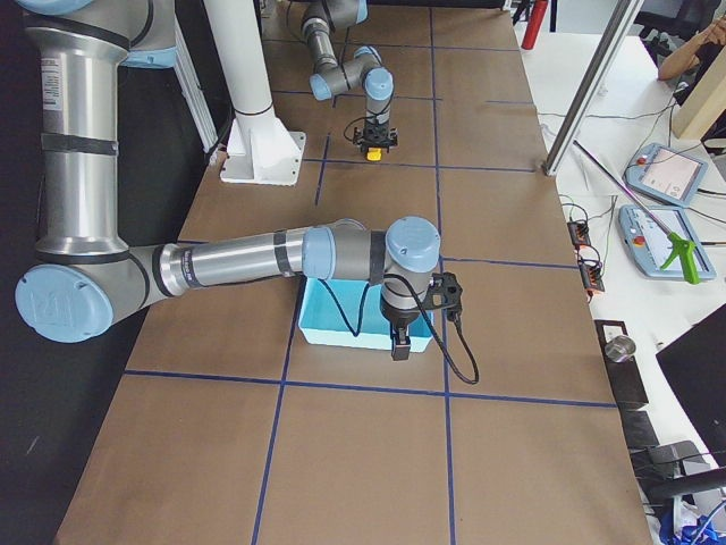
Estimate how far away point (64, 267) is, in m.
0.556
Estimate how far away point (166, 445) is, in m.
0.941
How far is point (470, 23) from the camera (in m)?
2.059
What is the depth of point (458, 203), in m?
1.367
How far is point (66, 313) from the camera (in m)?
0.569
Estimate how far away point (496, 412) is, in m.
0.981
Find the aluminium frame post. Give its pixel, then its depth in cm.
(590, 90), 117.4 cm
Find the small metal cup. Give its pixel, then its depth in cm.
(621, 348), 109.1 cm
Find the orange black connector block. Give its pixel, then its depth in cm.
(591, 271), 128.5 cm
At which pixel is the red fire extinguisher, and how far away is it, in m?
(537, 16), 2.002 m
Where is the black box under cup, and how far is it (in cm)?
(626, 383), 106.2 cm
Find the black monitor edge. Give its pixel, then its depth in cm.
(693, 365), 90.2 cm
